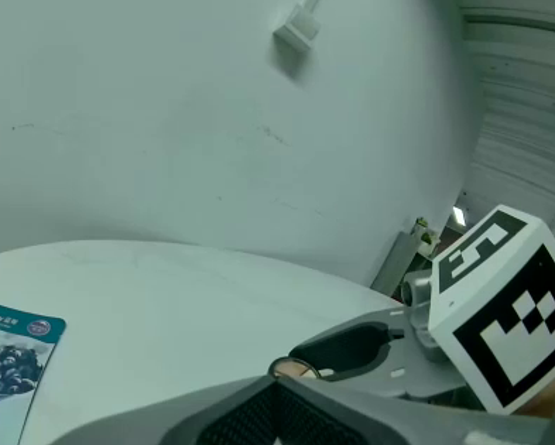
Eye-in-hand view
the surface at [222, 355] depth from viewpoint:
20.0cm
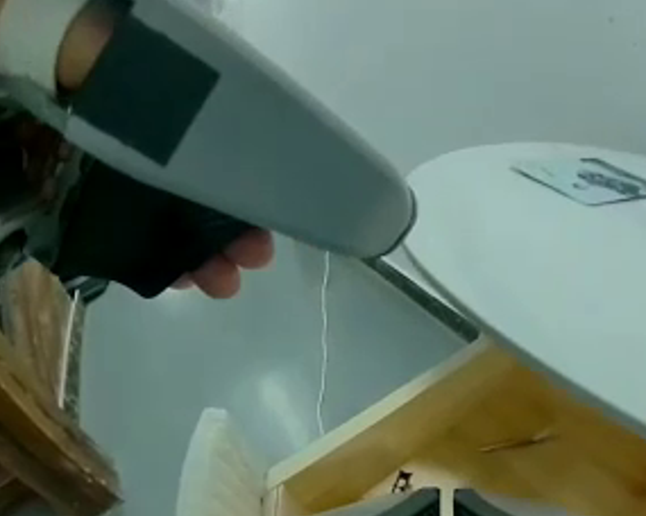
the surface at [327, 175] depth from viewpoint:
7.4cm
